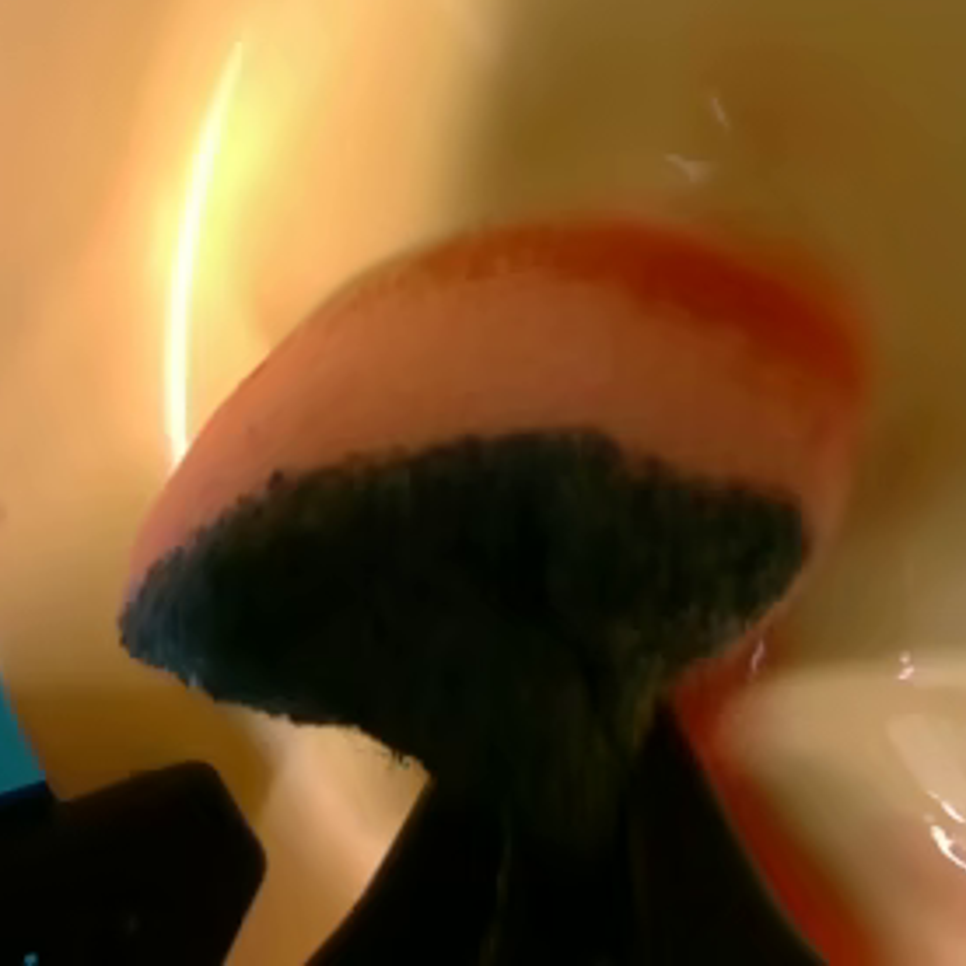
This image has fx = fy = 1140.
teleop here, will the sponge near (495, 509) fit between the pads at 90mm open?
yes

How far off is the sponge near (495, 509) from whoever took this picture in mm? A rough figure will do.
I'd say 78mm.

